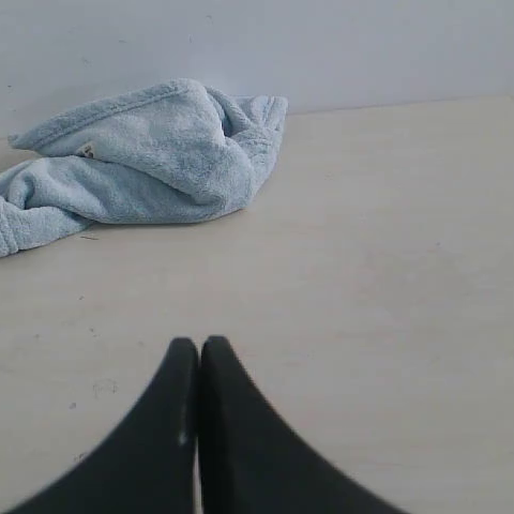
The towel located at (135, 163) — how far ahead of the fingertips along the approach axis? I need it in millimetres.
368 mm
Operator check: the towel located at (135, 163) left or right of TCP?
Left
